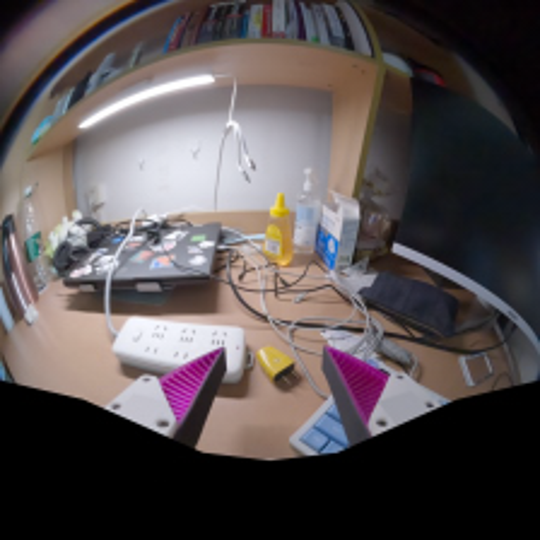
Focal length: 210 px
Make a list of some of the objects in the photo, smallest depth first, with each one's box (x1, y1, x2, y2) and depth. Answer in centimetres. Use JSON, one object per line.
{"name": "white power strip", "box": [113, 318, 246, 383], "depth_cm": 22.1}
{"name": "yellow plug adapter", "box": [256, 347, 294, 381], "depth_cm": 22.5}
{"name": "black fabric pouch", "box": [359, 272, 458, 338], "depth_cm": 27.2}
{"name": "black laptop with stickers", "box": [63, 222, 222, 292], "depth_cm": 36.4}
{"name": "blue and white carton", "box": [316, 190, 362, 270], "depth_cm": 39.5}
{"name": "yellow glue bottle", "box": [263, 193, 294, 265], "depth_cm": 43.5}
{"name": "clear plastic bottle", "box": [294, 169, 321, 253], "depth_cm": 45.4}

